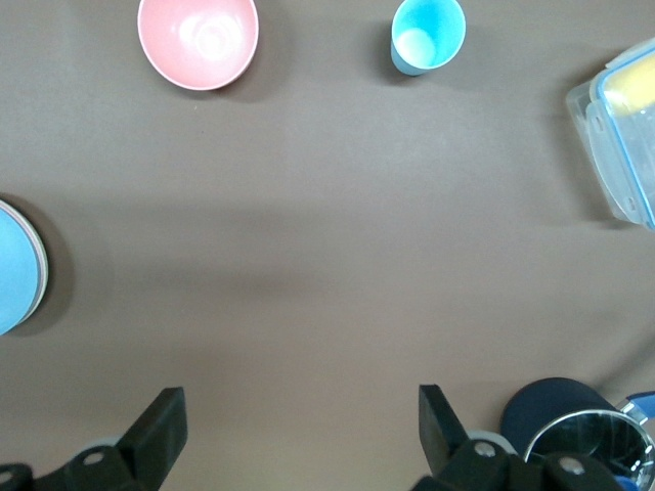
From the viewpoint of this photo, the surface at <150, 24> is 45.7 cm away.
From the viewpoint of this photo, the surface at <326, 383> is 57.9 cm away.
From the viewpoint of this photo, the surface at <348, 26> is 49.0 cm away.
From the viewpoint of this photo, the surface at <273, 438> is 59.8 cm away.
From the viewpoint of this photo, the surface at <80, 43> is 49.9 cm away.
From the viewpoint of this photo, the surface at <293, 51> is 49.7 cm away.
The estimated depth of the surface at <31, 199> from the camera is 53.7 cm.
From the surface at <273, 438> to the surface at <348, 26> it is 58.6 cm.
